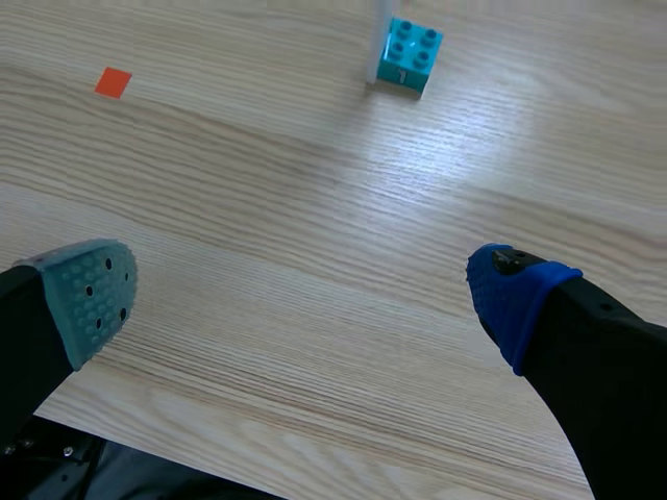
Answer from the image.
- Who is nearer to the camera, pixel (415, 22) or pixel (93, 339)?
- pixel (93, 339)
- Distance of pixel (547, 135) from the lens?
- 26.6 centimetres
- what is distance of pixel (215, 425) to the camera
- 22.7 centimetres
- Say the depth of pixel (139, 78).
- 27.9 centimetres
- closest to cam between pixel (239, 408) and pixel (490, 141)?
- pixel (239, 408)
